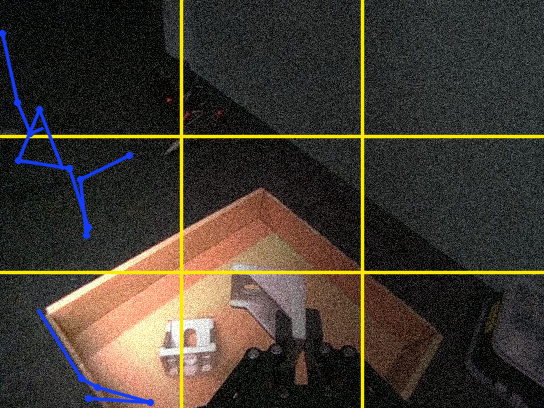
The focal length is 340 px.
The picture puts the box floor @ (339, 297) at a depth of 31 cm.
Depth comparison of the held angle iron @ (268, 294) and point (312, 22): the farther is point (312, 22).
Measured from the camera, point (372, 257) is 35 cm away.
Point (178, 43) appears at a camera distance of 97 cm.
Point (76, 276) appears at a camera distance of 27 cm.
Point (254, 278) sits 16 cm from the camera.
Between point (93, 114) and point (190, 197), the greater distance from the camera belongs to point (93, 114).
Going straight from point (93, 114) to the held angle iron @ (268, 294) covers 38 cm.
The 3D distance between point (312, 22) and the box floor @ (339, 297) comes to 58 cm.
